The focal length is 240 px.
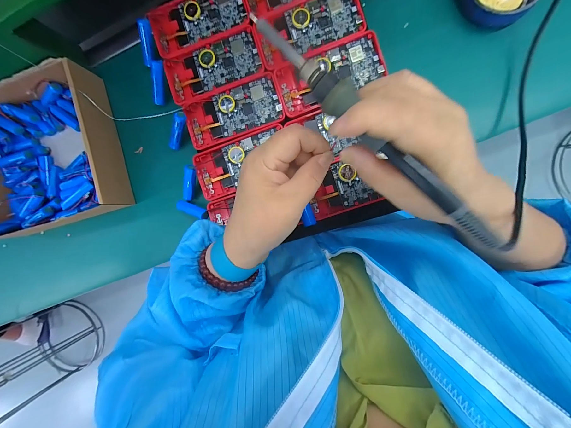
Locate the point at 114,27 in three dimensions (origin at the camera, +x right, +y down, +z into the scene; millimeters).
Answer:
(-271, -297, 383)

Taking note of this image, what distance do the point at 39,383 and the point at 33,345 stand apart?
0.639 ft

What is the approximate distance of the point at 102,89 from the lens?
339mm

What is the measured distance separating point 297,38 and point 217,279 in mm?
285

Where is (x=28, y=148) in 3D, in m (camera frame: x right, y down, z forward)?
(-0.372, -0.094, 0.349)

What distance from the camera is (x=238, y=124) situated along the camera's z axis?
0.303m

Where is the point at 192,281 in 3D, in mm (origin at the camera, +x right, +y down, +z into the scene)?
(-79, 58, 207)

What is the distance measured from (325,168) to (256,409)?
7.11 inches

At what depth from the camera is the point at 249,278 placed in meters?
0.236

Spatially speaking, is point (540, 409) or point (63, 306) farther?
point (63, 306)

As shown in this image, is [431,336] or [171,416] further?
[171,416]

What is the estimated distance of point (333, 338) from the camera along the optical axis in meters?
0.175

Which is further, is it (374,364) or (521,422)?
(374,364)

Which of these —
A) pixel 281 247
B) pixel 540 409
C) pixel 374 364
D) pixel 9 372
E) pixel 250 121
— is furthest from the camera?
pixel 9 372

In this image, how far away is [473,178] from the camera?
16.1 centimetres

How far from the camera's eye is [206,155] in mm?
313

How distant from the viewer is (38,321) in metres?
1.140

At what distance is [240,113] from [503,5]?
306 millimetres

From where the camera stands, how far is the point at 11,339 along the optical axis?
3.396 feet

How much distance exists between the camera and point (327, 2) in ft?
0.921

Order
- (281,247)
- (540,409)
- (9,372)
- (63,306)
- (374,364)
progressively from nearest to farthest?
(540,409), (374,364), (281,247), (9,372), (63,306)

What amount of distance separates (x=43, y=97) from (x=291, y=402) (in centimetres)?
48.2

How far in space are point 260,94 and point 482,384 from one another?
325 millimetres
